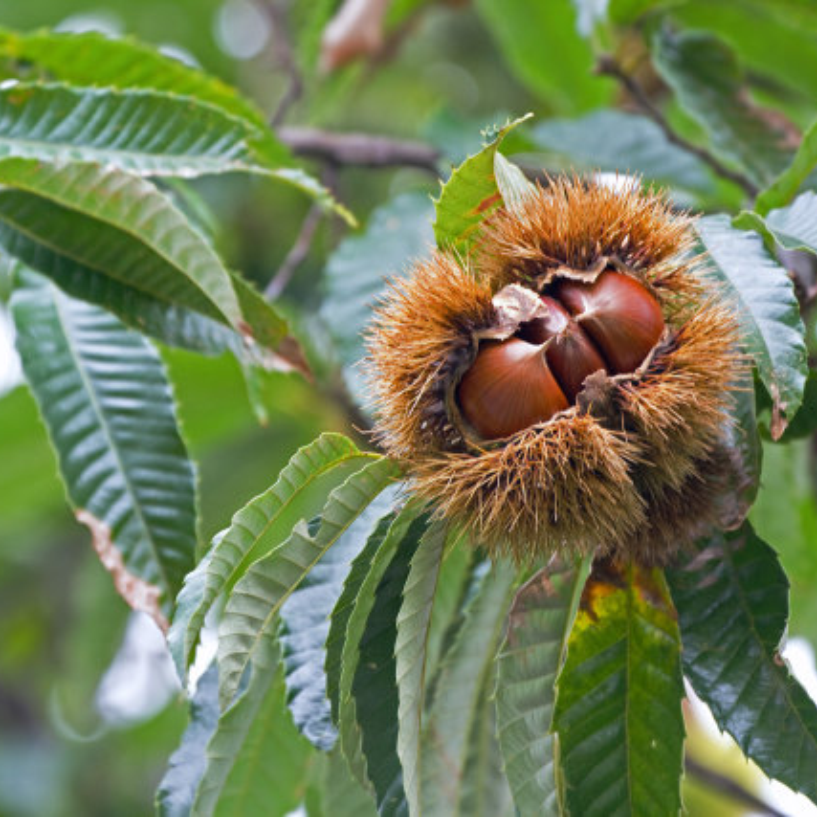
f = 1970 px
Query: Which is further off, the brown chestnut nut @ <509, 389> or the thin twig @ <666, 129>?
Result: the thin twig
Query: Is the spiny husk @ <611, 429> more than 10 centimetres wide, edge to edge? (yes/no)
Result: no
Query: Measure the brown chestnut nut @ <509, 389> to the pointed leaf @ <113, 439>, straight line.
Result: 11.9 centimetres
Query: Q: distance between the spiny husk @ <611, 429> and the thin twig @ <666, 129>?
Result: 21.6 centimetres
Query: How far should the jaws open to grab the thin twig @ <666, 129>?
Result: 0.4 centimetres
